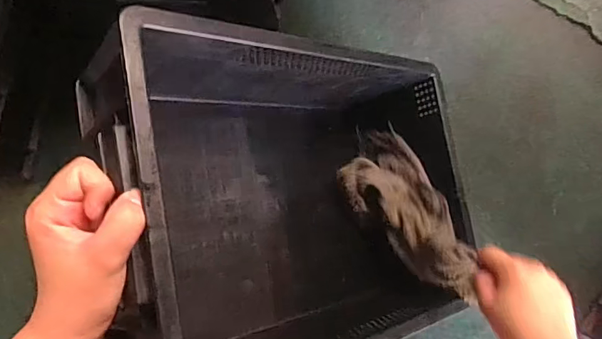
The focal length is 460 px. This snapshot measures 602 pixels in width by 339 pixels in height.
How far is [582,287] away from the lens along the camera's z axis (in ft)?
1.727

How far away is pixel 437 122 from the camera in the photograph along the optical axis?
479 mm

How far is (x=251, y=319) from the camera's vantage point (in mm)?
416

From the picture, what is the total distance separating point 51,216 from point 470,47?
1.635 feet

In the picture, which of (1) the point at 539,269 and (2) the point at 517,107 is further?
(2) the point at 517,107

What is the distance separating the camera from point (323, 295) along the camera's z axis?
494 mm

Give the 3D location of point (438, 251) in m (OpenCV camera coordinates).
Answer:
(0.132, 0.078, 0.441)

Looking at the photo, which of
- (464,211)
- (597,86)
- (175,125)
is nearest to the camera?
(175,125)

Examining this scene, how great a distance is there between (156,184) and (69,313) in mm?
80

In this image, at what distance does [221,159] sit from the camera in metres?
0.422

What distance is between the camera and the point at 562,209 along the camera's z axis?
0.543 m

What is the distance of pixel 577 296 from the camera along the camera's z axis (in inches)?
20.98

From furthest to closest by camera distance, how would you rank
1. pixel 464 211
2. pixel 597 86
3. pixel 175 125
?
pixel 597 86
pixel 464 211
pixel 175 125

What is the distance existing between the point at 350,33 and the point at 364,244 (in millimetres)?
264

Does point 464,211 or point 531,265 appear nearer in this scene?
point 531,265

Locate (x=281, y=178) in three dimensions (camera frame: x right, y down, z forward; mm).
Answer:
(-20, 9, 470)

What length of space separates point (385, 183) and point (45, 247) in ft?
1.089

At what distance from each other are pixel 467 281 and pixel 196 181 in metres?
0.264

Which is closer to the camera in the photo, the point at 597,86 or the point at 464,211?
the point at 464,211

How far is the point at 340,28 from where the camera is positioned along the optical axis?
0.584 m

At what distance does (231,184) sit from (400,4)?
0.332 meters

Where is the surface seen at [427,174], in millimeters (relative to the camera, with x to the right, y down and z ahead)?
(133, 5, 486)

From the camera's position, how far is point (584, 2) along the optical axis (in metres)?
0.559
